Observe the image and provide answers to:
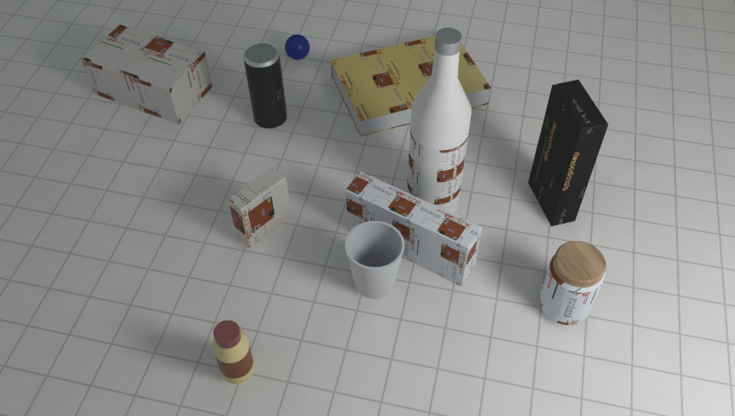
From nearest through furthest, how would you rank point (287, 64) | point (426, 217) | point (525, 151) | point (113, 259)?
1. point (426, 217)
2. point (113, 259)
3. point (525, 151)
4. point (287, 64)

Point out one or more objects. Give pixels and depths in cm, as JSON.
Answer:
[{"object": "book", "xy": [396, 83], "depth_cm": 120.4}, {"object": "jar", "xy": [572, 282], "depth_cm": 89.3}]

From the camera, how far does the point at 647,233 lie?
1057 mm

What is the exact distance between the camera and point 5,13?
1.380 meters

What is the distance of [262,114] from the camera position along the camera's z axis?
1.162 meters

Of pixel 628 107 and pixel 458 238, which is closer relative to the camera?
pixel 458 238

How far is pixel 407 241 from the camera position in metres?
0.998

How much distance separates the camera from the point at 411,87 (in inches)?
47.18

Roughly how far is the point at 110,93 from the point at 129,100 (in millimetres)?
37

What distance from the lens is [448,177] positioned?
999mm

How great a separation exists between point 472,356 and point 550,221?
24.4 centimetres

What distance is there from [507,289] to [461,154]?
0.623 feet

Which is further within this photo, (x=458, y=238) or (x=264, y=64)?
(x=264, y=64)

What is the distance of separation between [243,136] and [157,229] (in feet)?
0.686

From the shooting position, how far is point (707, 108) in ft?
3.980

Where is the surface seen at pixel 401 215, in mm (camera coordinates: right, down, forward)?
(44, 9, 968)

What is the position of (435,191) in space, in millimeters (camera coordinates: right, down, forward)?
(92, -23, 1018)

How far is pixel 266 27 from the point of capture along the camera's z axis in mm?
1350
